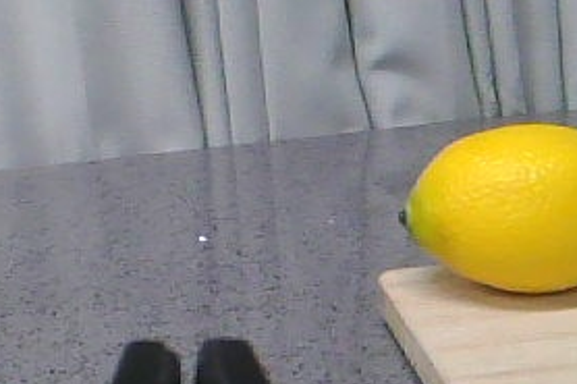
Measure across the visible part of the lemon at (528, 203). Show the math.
Actual span ≈ 6.3 cm
Opposite edges: (528, 123), (528, 291)
Apparent span = 291 − 123 = 168 px
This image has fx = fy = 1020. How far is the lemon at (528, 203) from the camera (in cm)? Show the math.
Distance from the camera = focal length × actual span ÷ apparent span = 1020 × 6.3 ÷ 168 = 38.2 cm
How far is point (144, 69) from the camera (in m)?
0.737
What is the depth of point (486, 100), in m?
0.753
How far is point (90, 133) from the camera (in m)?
0.746
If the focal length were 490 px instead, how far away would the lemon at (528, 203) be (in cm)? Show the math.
Distance from the camera = focal length × actual span ÷ apparent span = 490 × 6.3 ÷ 168 = 18.4 cm
